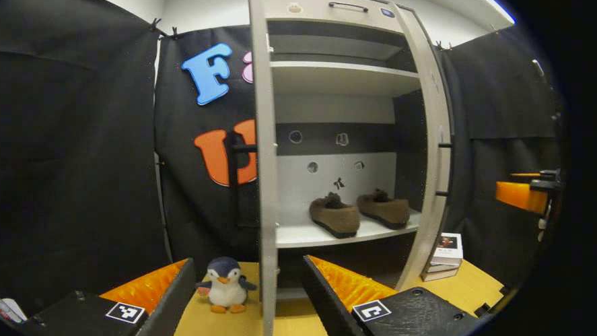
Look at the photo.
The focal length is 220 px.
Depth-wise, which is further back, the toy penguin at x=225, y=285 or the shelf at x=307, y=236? The toy penguin is farther.
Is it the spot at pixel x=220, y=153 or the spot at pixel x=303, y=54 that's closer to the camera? The spot at pixel x=303, y=54 is the nearer one.
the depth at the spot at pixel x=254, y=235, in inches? 44.6 in, roughly.
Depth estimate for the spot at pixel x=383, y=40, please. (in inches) Estimated at 21.2 in.
